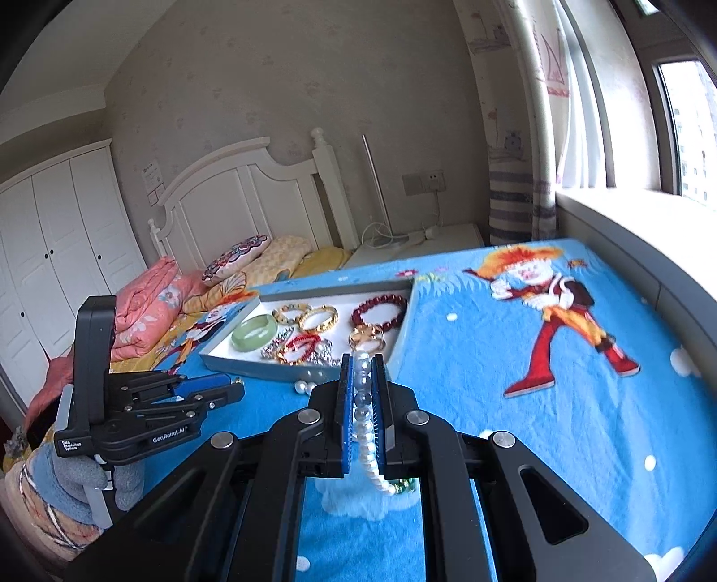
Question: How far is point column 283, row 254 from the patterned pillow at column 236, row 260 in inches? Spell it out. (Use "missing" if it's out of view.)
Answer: eight inches

